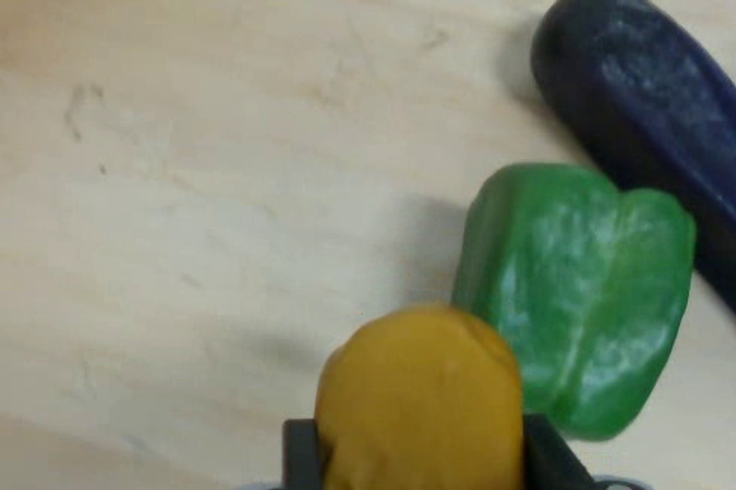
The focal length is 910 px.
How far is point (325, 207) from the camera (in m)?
0.33
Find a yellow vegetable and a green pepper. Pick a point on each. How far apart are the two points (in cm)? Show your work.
Yellow vegetable: at (425, 445), depth ~ 17.6 cm
Green pepper: at (576, 295), depth ~ 26.5 cm
Gap in the image plane ~ 6.8 cm
Depth gap = 26.5 - 17.6 = 8.9 cm
Total distance = sqrt(gap in the image plane**2 + depth gap**2) = sqrt(6.8**2 + 8.9**2) = 11.2 cm
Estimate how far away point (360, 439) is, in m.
0.18
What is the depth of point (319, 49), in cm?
33.7
